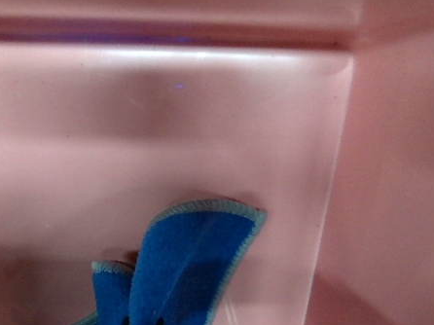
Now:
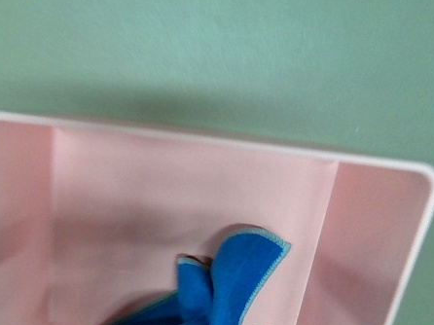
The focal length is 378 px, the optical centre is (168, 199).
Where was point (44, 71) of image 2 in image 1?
out of view
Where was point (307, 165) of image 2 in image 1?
[298, 83]
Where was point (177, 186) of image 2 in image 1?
[76, 140]
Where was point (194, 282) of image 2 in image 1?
[116, 300]
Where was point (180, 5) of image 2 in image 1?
out of view
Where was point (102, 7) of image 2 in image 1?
out of view
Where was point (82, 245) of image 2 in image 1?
out of view
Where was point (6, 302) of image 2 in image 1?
out of view
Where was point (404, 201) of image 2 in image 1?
out of view
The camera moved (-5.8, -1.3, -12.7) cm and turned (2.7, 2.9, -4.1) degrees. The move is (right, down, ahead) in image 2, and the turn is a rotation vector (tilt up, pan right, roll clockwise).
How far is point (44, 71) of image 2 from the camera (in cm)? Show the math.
Same point in image 1: out of view, so can't triangulate
Estimated depth ≈ 27.9 cm
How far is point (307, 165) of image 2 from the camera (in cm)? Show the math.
Same point in image 1: (298, 83)
Lens distortion: small
With the camera's turn undone = (298, 83) rotated by (-2.7, -2.9, 4.1) degrees = (283, 113)
Disparity in y = 113 - 165 = -52 px
Pixels from centre = 113 - 199 = -86 px
Depth = (focal length · move down - pixels from centre · move ahead) / disparity = (378 · (-1.3) - (-86) · (-12.7)) / (-52) = (-491.4 - 1092.2) / (-52) = -1583.6 / (-52) = 30.5 cm
